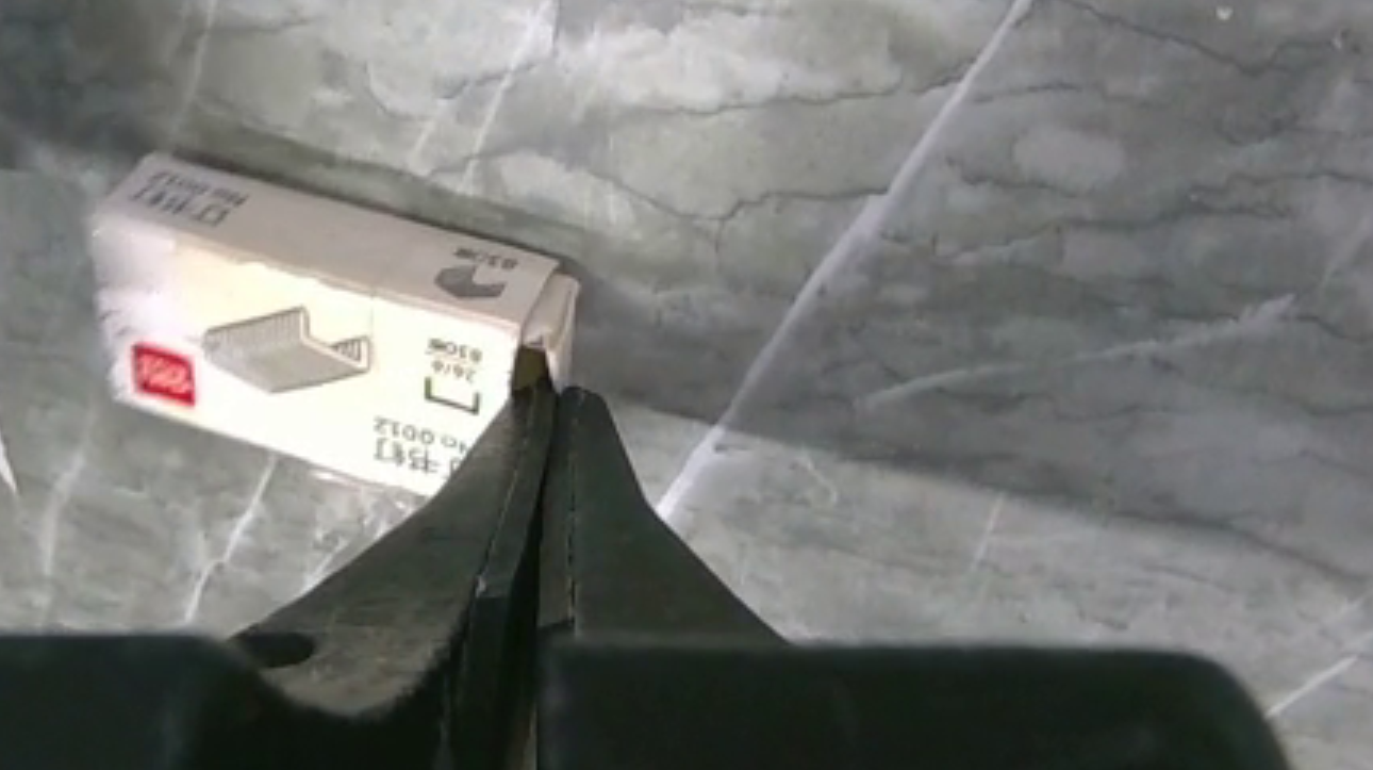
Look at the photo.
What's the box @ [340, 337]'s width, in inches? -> 1.3
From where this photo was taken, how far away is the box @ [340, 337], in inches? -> 5.8
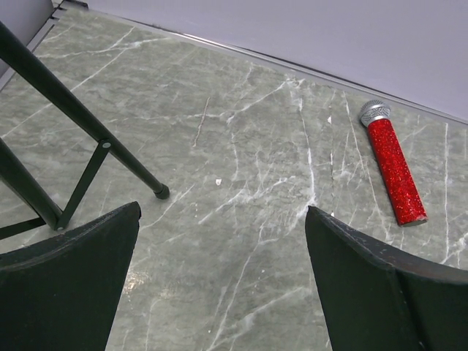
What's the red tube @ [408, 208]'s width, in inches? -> 1.6
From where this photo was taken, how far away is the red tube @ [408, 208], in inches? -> 16.9
